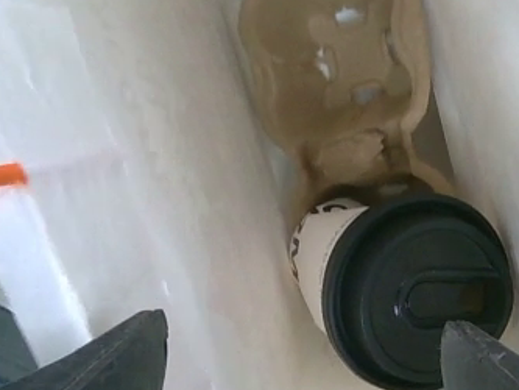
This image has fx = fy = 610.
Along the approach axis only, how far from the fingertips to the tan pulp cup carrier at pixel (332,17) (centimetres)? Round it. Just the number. 23
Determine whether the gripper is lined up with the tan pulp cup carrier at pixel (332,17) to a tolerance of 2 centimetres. no
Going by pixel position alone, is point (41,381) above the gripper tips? no
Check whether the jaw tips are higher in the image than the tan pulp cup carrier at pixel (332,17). no
